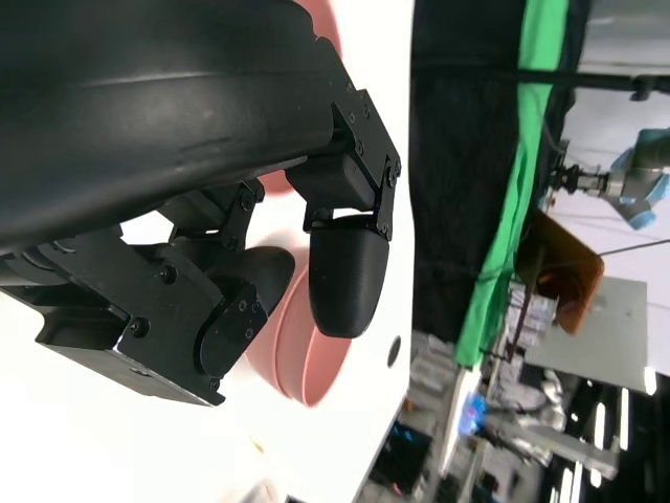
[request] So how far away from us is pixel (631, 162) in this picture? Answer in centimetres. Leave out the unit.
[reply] 115.5
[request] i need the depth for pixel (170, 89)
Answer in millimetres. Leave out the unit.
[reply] 61
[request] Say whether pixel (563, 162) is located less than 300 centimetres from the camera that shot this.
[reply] yes
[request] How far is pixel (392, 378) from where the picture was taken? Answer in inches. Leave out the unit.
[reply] 30.6
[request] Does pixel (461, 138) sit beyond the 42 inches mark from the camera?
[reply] no
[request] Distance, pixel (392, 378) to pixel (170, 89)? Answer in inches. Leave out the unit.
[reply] 30.4
